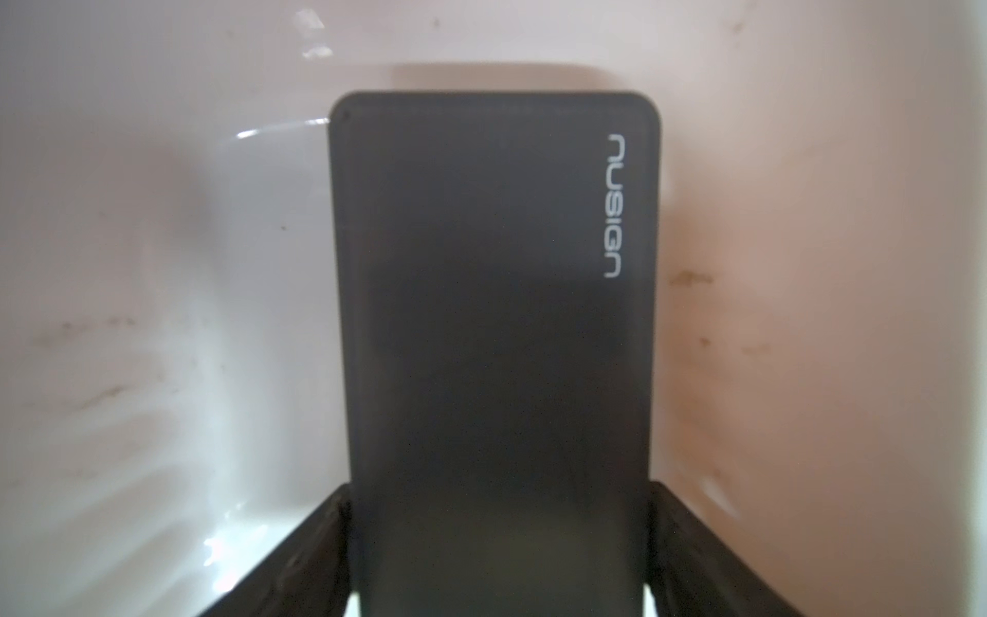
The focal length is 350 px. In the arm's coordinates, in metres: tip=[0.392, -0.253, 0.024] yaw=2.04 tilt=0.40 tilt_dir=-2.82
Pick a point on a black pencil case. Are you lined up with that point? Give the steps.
Black pencil case: at (492, 321)
Spot straight below the gripper: (499, 501)
Error right in the picture ≈ -0.002 m
Error up in the picture ≈ 0.048 m
Picture right, in the arm's axes = (cos(yaw), sin(yaw)) = (cos(2.04), sin(2.04)) = (-0.452, 0.892)
Picture up, in the arm's axes = (-sin(yaw), cos(yaw)) = (-0.892, -0.452)
Move = error right × picture right + error up × picture up = -0.002 × (-0.452, 0.892) + 0.048 × (-0.892, -0.452) = (-0.042, -0.023) m
Target = tip + move = (0.392, -0.253) + (-0.042, -0.023) = (0.350, -0.276) m
Length of the move = √((-0.042)² + (-0.023)²) = 0.048 m
Lined up (within 0.02 m)? 0.048 ≥ 0.02, so no
